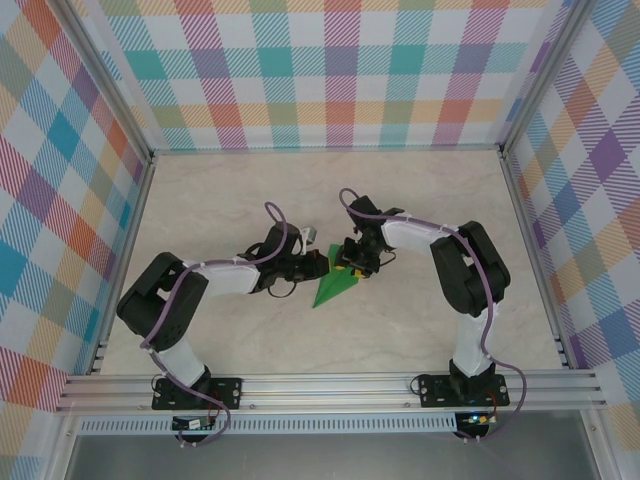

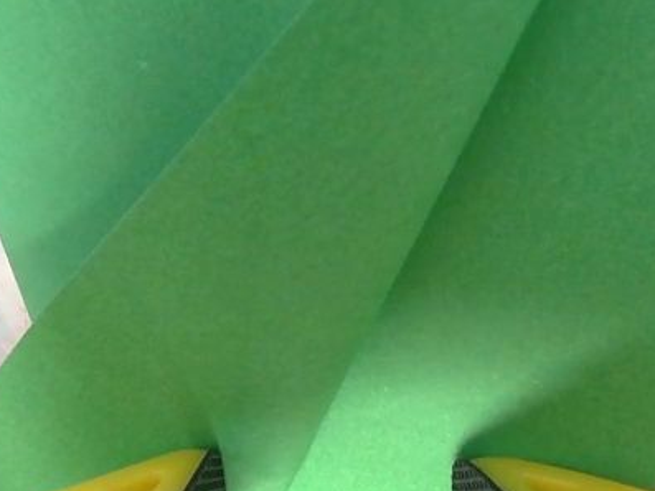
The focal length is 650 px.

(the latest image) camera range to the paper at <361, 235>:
73 mm
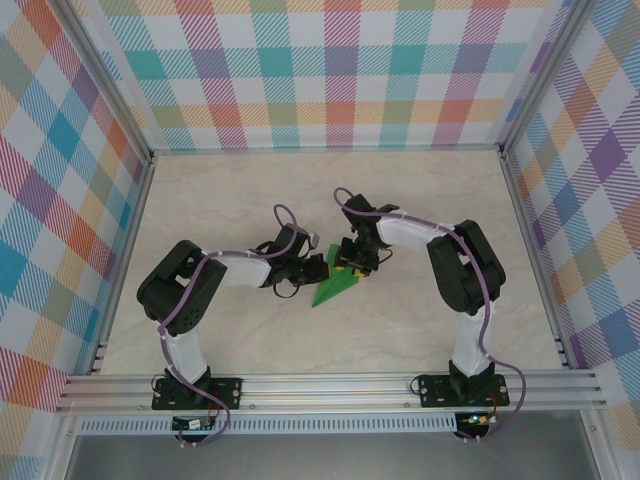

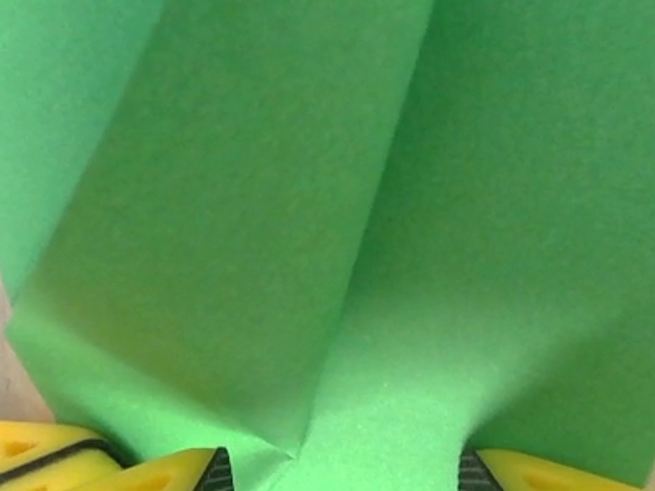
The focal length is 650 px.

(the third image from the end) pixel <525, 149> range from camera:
63 mm
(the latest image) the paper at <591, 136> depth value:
63 mm
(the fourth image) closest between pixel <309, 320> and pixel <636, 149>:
pixel <636, 149>
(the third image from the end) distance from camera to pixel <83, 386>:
97 mm
